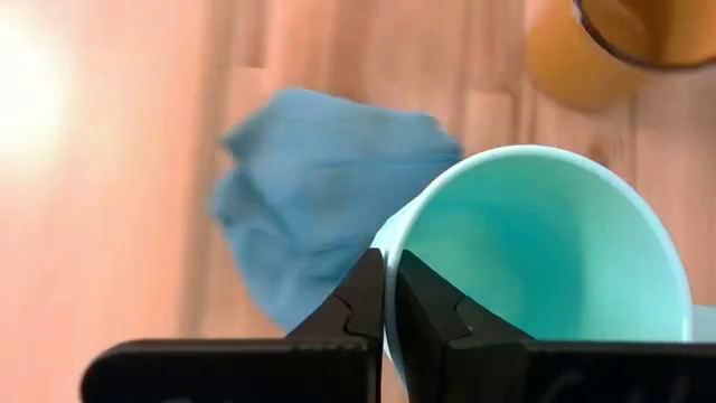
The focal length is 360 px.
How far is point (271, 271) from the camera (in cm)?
30.5
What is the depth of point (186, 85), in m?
0.332
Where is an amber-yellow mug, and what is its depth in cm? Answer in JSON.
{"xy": [605, 44], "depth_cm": 21.6}
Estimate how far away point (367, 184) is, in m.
0.266
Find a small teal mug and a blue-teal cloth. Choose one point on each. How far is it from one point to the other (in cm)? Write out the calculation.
Small teal mug: pixel (528, 224), depth: about 13.5 cm
Blue-teal cloth: pixel (339, 157), depth: about 27.6 cm
Gap across the image: about 9.0 cm
Depth gap = 27.6 - 13.5 = 14.1 cm
Total distance = sqrt(gap across the image^2 + depth gap^2) = sqrt(9.0^2 + 14.1^2) = 16.7 cm
